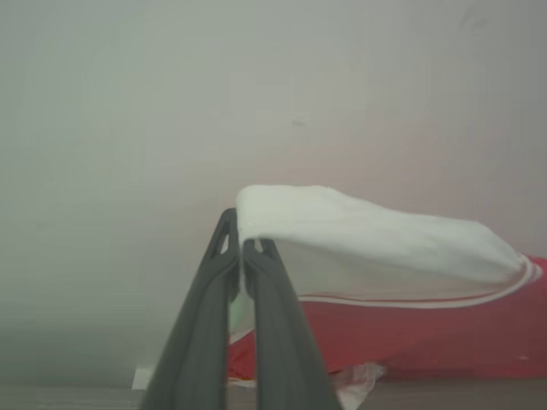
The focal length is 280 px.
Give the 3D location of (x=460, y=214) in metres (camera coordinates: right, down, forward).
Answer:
(0.183, 0.009, 0.285)

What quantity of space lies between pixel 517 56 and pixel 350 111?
0.433ft

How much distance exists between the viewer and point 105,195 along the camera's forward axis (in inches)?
9.81

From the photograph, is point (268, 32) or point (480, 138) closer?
point (268, 32)

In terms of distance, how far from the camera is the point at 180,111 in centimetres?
21.7

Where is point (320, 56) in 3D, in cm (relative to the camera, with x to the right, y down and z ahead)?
(3.4, -10.9, 20.5)

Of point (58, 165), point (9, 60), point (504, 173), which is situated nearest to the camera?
point (9, 60)

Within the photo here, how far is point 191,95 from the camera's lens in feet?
0.694

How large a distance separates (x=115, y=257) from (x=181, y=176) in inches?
5.03

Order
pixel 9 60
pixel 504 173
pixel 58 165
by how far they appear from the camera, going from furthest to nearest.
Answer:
pixel 504 173
pixel 58 165
pixel 9 60

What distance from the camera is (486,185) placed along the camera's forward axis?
0.885ft

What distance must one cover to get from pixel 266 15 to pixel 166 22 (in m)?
0.071

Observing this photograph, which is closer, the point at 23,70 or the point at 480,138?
the point at 23,70

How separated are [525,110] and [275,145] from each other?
210 mm

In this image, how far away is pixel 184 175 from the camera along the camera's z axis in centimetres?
24.5

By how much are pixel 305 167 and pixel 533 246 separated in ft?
0.901

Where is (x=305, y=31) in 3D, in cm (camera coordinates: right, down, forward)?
(2.2, -12.4, 19.5)

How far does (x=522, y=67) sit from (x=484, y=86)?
3.1 centimetres

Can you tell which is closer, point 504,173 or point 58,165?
point 58,165

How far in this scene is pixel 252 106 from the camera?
21.9 centimetres

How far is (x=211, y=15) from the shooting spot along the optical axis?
18.6 cm

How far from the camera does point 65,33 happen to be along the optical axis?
182 mm

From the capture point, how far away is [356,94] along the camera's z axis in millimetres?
220
